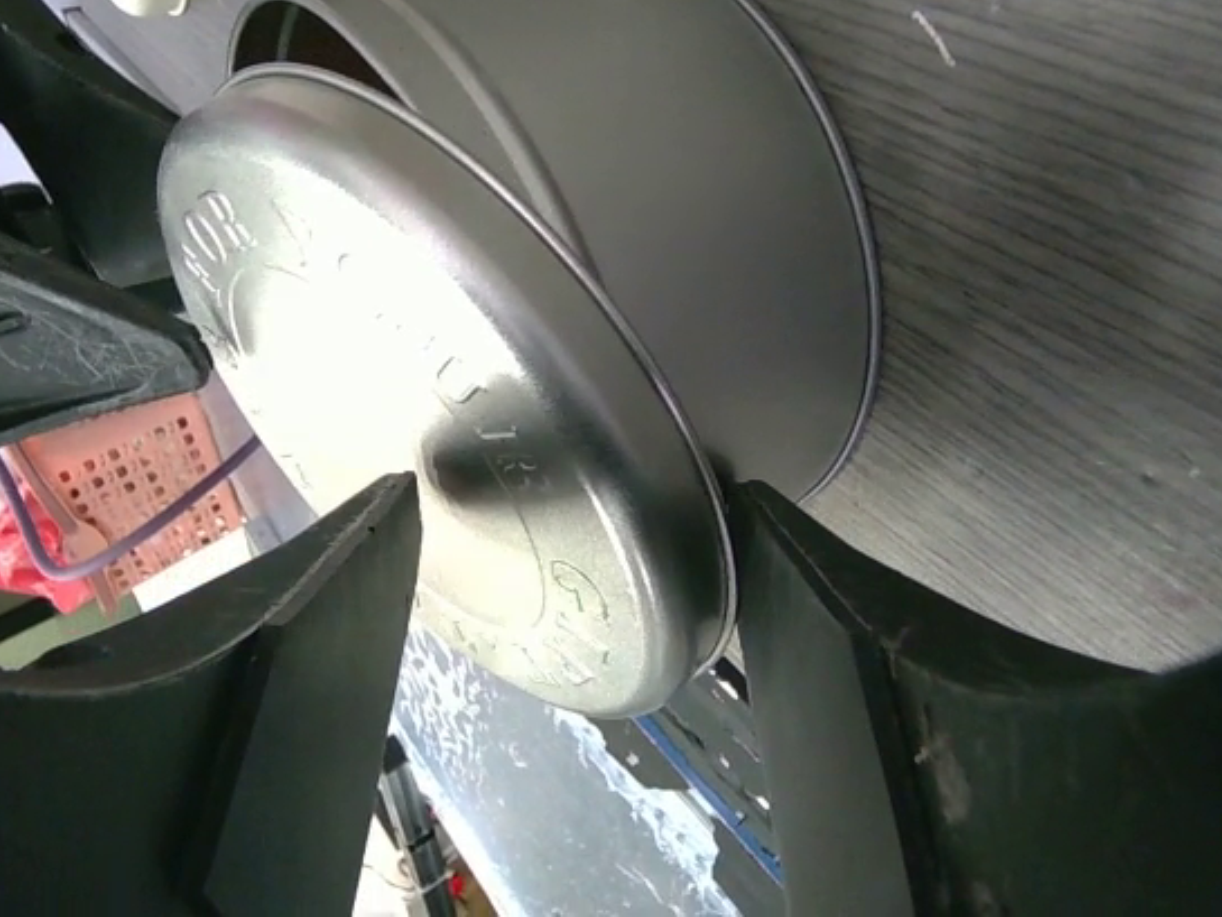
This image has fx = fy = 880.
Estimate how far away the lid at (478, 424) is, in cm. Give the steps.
True size ≈ 12.1 cm
Edge pixels: (212, 102), (687, 677)
Size in pixels = √((687 − 212)² + (677 − 102)²) = 746 px
Depth = focal length × true size / size in pixels = 880 × 12.1 / 746 = 14.3 cm
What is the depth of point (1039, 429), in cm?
13.7
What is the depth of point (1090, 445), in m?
0.13
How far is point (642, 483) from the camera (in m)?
0.12
